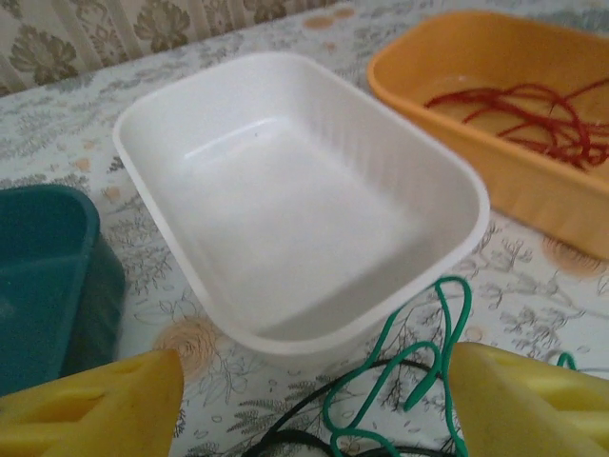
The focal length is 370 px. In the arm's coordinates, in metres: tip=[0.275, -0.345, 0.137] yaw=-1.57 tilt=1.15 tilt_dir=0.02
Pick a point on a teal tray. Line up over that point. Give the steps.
Teal tray: at (38, 267)
Going straight down, the gripper lands at: (326, 449)
Offset right in the picture ≈ -0.200 m
Offset up in the picture ≈ 0.113 m
Picture right, in the arm's axes = (cos(yaw), sin(yaw)) = (cos(-1.57), sin(-1.57)) = (0.001, -1.000)
Picture up, in the arm's axes = (-sin(yaw), cos(yaw)) = (1.000, 0.001)
Move = offset right · picture right + offset up · picture up = -0.200 · (0.001, -1.000) + 0.113 · (1.000, 0.001) = (0.113, 0.200) m
New position = tip + move = (0.275, -0.345) + (0.113, 0.200) = (0.388, -0.145) m
Length of the move = √(0.113² + 0.200²) = 0.230 m
Lined up before moving (within 0.02 m)? 0.230 ≥ 0.02, so no
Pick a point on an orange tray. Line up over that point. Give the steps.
Orange tray: at (448, 86)
Going straight down, the gripper lands at: (326, 449)
Offset right in the picture ≈ 0.131 m
Offset up in the picture ≈ 0.305 m
Picture right, in the arm's axes = (cos(yaw), sin(yaw)) = (cos(-1.57), sin(-1.57)) = (0.001, -1.000)
Picture up, in the arm's axes = (-sin(yaw), cos(yaw)) = (1.000, 0.001)
Move = offset right · picture right + offset up · picture up = 0.131 · (0.001, -1.000) + 0.305 · (1.000, 0.001) = (0.305, -0.131) m
New position = tip + move = (0.275, -0.345) + (0.305, -0.131) = (0.580, -0.476) m
Length of the move = √(0.305² + (-0.131)²) = 0.332 m
Lined up before moving (within 0.02 m)? 0.332 ≥ 0.02, so no
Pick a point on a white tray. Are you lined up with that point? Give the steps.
White tray: at (285, 190)
Going straight down, the gripper lands at: (326, 449)
Offset right in the picture ≈ -0.025 m
Offset up in the picture ≈ 0.179 m
Picture right, in the arm's axes = (cos(yaw), sin(yaw)) = (cos(-1.57), sin(-1.57)) = (0.001, -1.000)
Picture up, in the arm's axes = (-sin(yaw), cos(yaw)) = (1.000, 0.001)
Move = offset right · picture right + offset up · picture up = -0.025 · (0.001, -1.000) + 0.179 · (1.000, 0.001) = (0.179, 0.025) m
New position = tip + move = (0.275, -0.345) + (0.179, 0.025) = (0.454, -0.320) m
Length of the move = √(0.179² + 0.025²) = 0.181 m
Lined up (within 0.02 m)? 0.181 ≥ 0.02, so no
